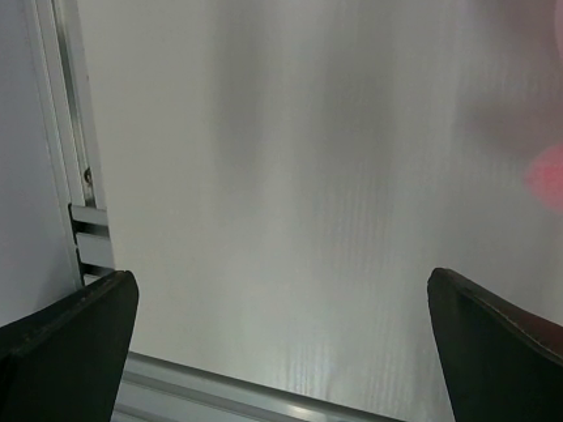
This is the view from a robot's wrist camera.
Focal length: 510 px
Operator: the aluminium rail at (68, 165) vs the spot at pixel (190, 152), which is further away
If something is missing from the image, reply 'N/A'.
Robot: aluminium rail at (68, 165)
